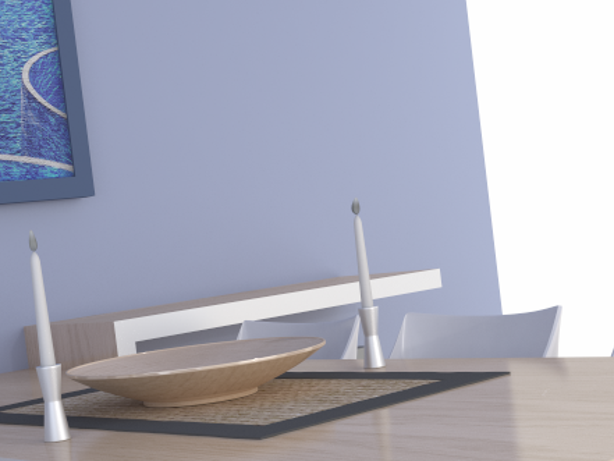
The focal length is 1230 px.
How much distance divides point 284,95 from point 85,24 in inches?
32.2

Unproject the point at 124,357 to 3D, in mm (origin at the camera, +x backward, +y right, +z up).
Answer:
(-2498, -373, -259)

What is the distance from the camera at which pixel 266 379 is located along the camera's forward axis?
7.30 ft

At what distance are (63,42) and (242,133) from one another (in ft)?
2.52

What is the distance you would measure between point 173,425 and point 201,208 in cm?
205

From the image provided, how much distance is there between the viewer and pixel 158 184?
3.88m

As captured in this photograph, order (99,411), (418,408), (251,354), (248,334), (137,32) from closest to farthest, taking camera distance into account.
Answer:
1. (418,408)
2. (99,411)
3. (251,354)
4. (248,334)
5. (137,32)

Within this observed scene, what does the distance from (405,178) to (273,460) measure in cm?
315

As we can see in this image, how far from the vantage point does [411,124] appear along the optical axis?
186 inches

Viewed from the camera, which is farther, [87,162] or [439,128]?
[439,128]

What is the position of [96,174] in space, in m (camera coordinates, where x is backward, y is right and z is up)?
(-3.72, -0.64, 0.17)

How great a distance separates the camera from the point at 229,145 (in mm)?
4095

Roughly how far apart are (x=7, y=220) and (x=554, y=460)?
2.41 metres

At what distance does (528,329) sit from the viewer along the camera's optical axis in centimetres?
271

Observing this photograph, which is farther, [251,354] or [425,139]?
[425,139]

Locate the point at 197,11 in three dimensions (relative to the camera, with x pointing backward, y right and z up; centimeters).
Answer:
(-405, -36, 71)

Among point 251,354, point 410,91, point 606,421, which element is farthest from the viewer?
point 410,91

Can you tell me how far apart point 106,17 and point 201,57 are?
14.9 inches

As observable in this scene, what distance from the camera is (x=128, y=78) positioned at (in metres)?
3.84

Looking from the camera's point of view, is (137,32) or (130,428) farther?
(137,32)

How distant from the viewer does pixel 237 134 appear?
4126 millimetres

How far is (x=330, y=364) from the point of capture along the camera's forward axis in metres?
2.67

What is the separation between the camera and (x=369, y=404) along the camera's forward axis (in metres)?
1.97
